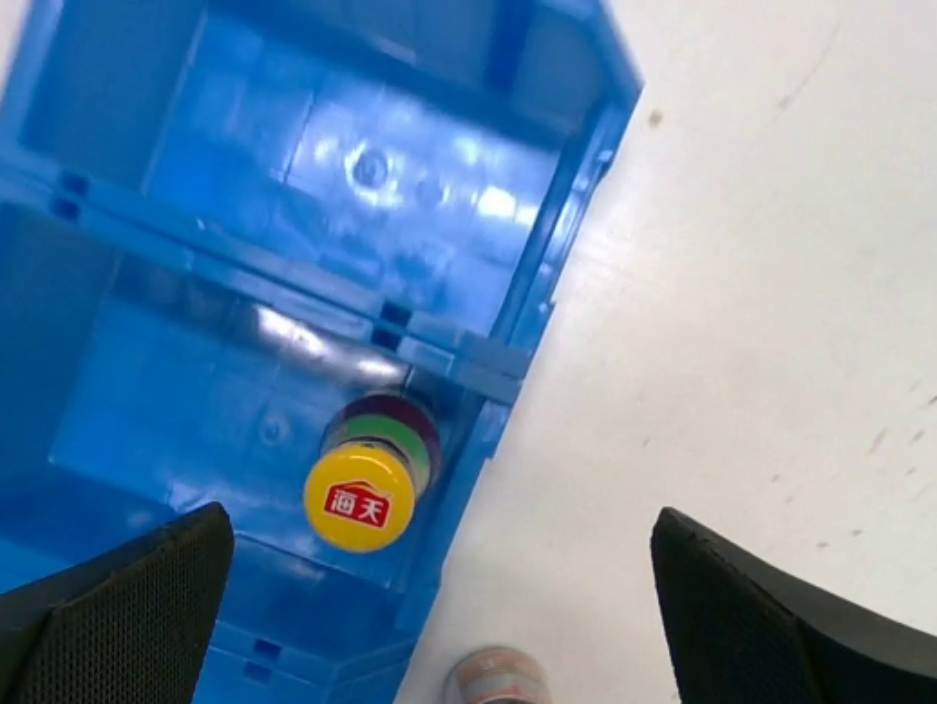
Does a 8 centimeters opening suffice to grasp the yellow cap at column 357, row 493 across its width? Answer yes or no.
Yes
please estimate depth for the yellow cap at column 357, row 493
Close to 21.1 centimeters.
